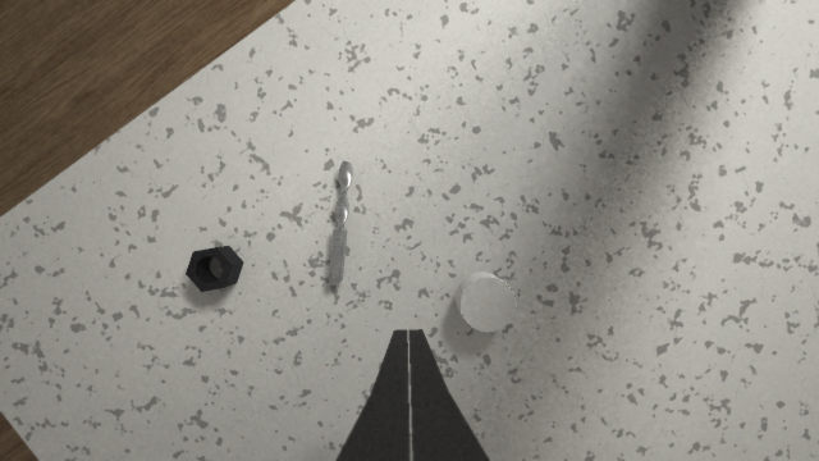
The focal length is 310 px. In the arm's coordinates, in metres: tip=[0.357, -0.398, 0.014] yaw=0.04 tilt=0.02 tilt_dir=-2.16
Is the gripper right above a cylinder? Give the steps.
Cylinder: pixel (485, 301)
Spot straight below the gripper: (408, 290)
Gap right in the picture: about 0.059 m
Gap up in the picture: about -0.004 m
Picture right, in the arm's axes = (cos(yaw), sin(yaw)) = (cos(0.04), sin(0.04)) = (0.999, 0.040)
Picture up, in the arm's axes = (-sin(yaw), cos(yaw)) = (-0.040, 0.999)
Move = gap right * picture right + gap up * picture up = 0.059 * (0.999, 0.040) + (-0.004) * (-0.040, 0.999) = (0.059, -0.002) m
Target = tip + move = (0.357, -0.398) + (0.059, -0.002) = (0.416, -0.400) m
Length of the move = sqrt(0.059^2 + (-0.002)^2) = 0.059 m
Lined up (within 0.02 m)? 0.059 >= 0.02, so no
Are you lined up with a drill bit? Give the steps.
Drill bit: pixel (341, 229)
Spot straight below the gripper: (408, 290)
Gap right in the picture: about -0.052 m
Gap up in the picture: about 0.052 m
Picture right, in the arm's axes = (cos(yaw), sin(yaw)) = (cos(0.04), sin(0.04)) = (0.999, 0.040)
Picture up, in the arm's axes = (-sin(yaw), cos(yaw)) = (-0.040, 0.999)
Move = gap right * picture right + gap up * picture up = -0.052 * (0.999, 0.040) + 0.052 * (-0.040, 0.999) = (-0.054, 0.050) m
Target = tip + move = (0.357, -0.398) + (-0.054, 0.050) = (0.303, -0.348) m
Length of the move = sqrt((-0.054)^2 + 0.050^2) = 0.074 m
Lined up (within 0.02 m)? 0.074 >= 0.02, so no
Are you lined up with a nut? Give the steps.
Nut: pixel (205, 273)
Spot straight below the gripper: (408, 290)
Gap right in the picture: about -0.162 m
Gap up in the picture: about 0.020 m
Picture right, in the arm's axes = (cos(yaw), sin(yaw)) = (cos(0.04), sin(0.04)) = (0.999, 0.040)
Picture up, in the arm's axes = (-sin(yaw), cos(yaw)) = (-0.040, 0.999)
Move = gap right * picture right + gap up * picture up = -0.162 * (0.999, 0.040) + 0.020 * (-0.040, 0.999) = (-0.163, 0.014) m
Target = tip + move = (0.357, -0.398) + (-0.163, 0.014) = (0.194, -0.384) m
Length of the move = sqrt((-0.163)^2 + 0.014^2) = 0.164 m
Lined up (within 0.02 m)? 0.164 >= 0.02, so no
